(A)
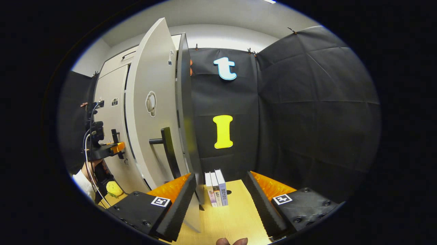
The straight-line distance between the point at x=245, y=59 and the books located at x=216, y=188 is 0.966 metres.
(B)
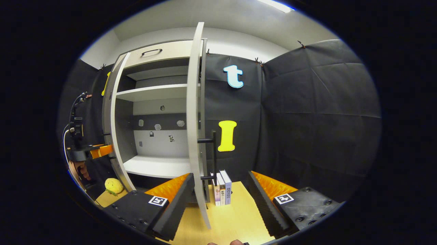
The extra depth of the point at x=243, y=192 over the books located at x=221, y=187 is 0.103 metres.
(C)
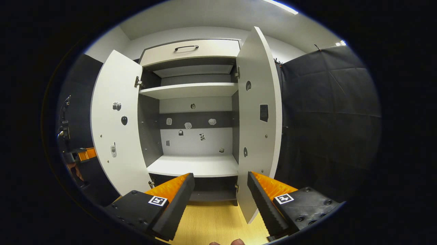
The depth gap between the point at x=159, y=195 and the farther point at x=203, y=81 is 0.492 metres.
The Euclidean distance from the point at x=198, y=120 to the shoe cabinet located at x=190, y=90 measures 0.228 metres.
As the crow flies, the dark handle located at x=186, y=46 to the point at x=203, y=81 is 0.272 metres.
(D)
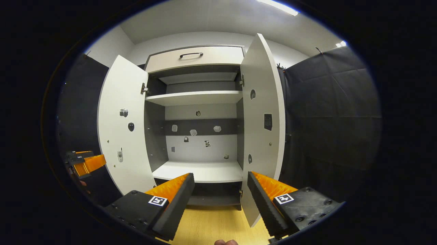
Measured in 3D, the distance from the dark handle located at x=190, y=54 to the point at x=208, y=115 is 0.382 metres.
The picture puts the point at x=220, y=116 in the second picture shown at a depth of 0.725 metres.
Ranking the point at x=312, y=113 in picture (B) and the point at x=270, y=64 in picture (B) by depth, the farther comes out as the point at x=270, y=64 in picture (B).
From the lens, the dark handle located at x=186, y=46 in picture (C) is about 0.305 metres away.
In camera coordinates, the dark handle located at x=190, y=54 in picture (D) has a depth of 0.339 metres.
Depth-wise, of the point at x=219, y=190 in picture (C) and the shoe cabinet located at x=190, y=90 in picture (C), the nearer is the shoe cabinet located at x=190, y=90 in picture (C).
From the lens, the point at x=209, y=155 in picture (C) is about 0.612 metres away.
